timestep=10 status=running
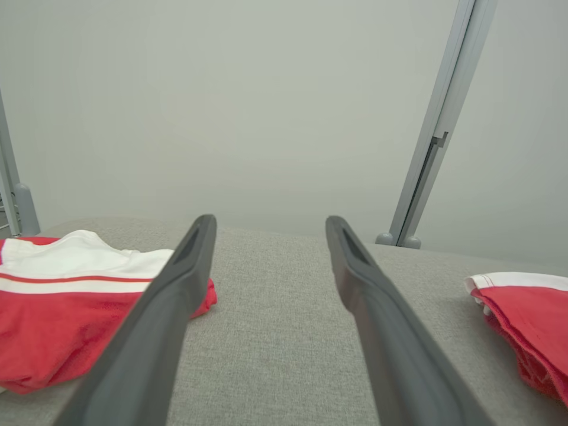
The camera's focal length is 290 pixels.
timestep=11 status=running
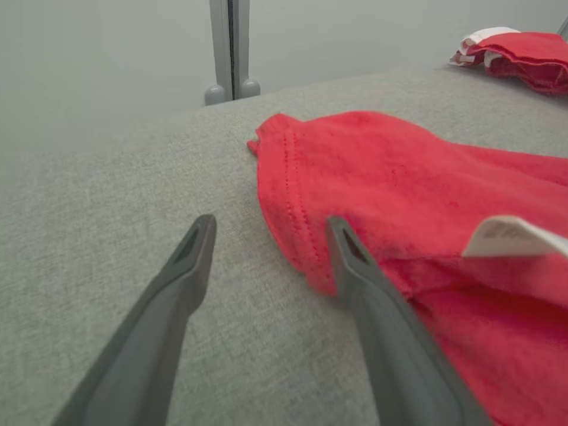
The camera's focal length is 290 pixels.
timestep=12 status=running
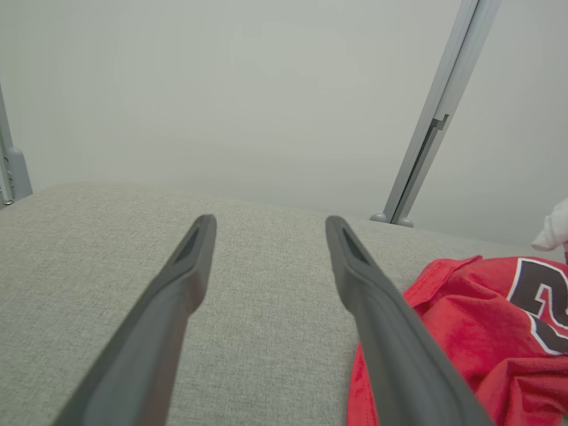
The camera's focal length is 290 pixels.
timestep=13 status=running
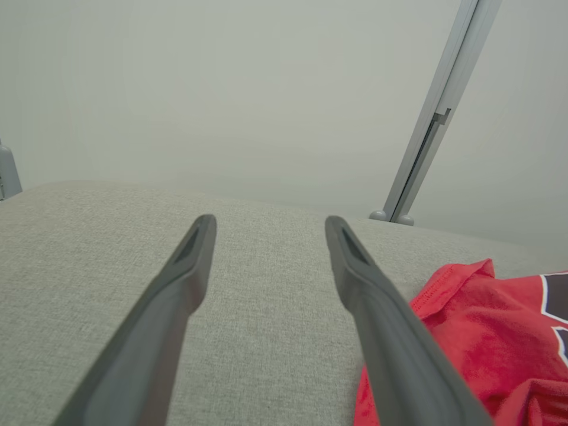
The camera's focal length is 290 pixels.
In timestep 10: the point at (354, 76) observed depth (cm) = 58.0
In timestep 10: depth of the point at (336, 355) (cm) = 23.9
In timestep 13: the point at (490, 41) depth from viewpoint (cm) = 52.4
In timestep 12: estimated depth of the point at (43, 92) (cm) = 63.7
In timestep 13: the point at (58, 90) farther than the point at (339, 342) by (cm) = 39.3
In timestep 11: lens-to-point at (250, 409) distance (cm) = 9.1
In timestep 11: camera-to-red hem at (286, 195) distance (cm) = 12.2
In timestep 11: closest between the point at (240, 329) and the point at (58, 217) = point at (240, 329)
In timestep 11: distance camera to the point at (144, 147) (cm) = 18.1
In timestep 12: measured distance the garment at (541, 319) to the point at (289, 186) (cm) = 55.4
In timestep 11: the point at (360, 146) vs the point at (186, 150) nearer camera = point at (360, 146)
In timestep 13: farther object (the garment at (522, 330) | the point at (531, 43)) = point at (531, 43)
